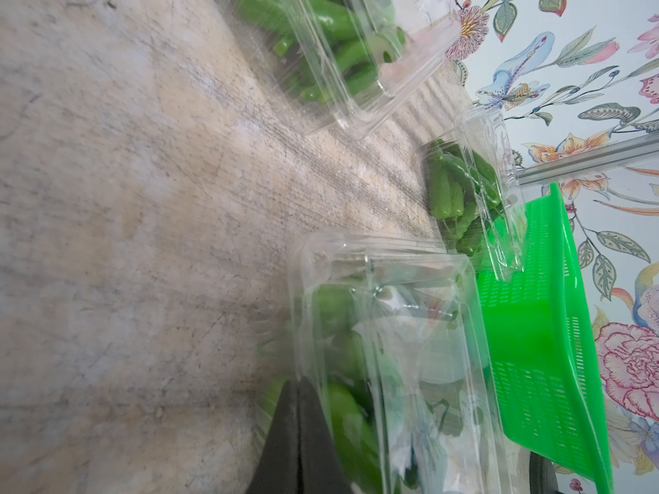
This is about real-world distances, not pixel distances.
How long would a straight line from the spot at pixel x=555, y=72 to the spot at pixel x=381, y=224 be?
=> About 509 mm
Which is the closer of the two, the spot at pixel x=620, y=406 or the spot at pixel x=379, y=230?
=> The spot at pixel x=379, y=230
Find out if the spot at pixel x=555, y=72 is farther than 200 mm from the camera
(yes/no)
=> Yes
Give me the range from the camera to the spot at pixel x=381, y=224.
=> About 253 mm
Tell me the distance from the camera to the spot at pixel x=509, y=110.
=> About 601 mm
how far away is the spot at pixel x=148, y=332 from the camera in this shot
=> About 105 mm
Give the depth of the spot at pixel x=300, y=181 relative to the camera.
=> About 182 mm
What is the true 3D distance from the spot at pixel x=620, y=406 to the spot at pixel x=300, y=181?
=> About 784 mm
